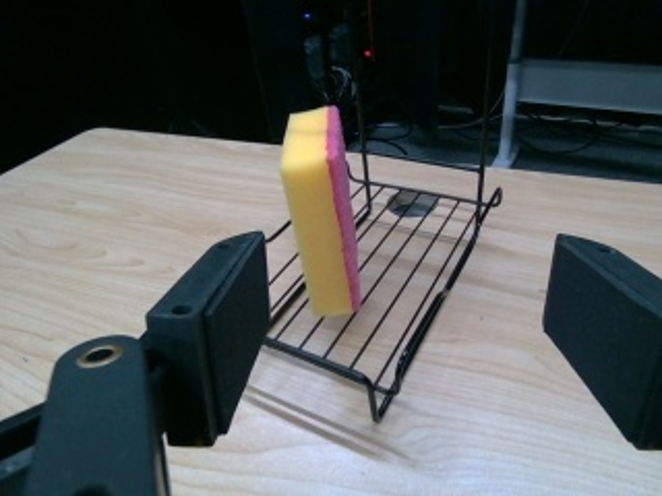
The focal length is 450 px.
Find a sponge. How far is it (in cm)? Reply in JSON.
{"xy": [313, 158], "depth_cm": 22.2}
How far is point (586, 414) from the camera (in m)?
0.255
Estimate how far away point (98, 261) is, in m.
0.419
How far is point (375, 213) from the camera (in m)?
0.432
